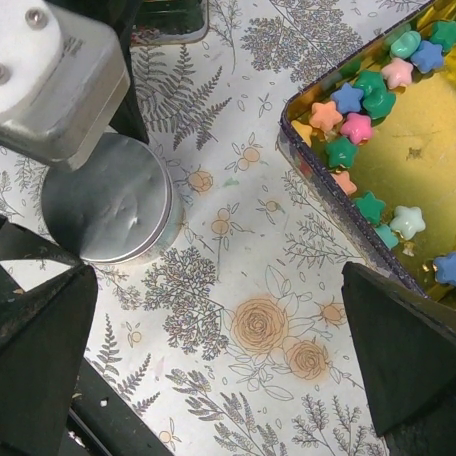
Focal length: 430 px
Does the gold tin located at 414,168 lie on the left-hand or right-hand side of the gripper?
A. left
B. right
B
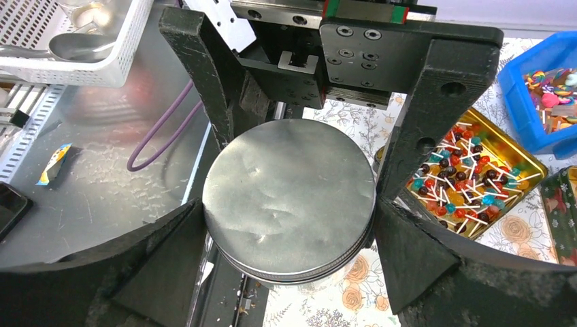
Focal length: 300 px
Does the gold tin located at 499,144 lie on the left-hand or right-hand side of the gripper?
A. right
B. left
A
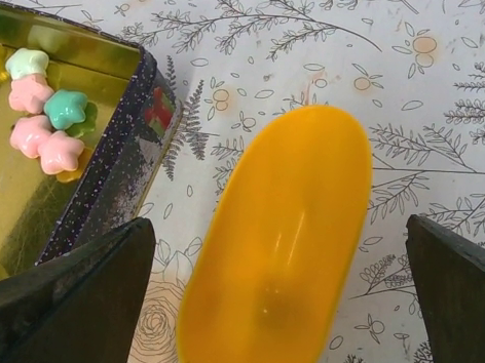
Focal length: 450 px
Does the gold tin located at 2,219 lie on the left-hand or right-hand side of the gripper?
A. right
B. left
B
